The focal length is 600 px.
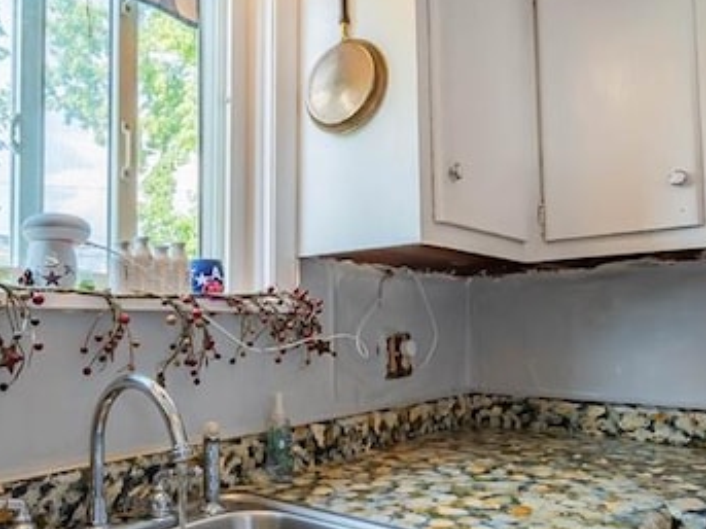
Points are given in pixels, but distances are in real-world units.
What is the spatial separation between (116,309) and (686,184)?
127 cm

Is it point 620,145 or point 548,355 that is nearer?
point 620,145

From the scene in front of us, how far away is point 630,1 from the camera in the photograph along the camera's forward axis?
1607 mm

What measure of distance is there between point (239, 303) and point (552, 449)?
3.10 ft

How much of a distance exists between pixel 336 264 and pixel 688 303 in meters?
0.97

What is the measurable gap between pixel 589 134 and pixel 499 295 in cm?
62

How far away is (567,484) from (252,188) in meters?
0.91

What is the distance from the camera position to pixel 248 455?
3.87ft

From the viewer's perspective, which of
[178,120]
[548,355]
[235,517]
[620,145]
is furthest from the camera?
[548,355]

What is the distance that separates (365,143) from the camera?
4.37 feet

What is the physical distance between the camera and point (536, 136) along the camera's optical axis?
167 centimetres

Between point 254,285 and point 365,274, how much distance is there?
36 centimetres

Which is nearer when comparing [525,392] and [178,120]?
[178,120]

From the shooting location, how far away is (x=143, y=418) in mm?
1001

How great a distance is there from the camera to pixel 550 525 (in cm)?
96

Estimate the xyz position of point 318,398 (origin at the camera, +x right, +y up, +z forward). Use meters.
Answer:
(-0.09, -0.32, 1.40)

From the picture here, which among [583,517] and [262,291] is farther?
[262,291]

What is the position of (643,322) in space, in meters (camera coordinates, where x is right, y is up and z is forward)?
(0.80, -0.17, 1.82)

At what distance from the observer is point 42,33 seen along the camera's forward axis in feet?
3.56

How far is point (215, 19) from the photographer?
141 centimetres

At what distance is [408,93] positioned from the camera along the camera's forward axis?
1.28 m

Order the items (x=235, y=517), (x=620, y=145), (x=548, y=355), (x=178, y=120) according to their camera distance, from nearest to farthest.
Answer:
(x=235, y=517)
(x=178, y=120)
(x=620, y=145)
(x=548, y=355)

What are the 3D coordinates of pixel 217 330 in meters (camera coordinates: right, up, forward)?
(-0.28, -0.13, 1.16)
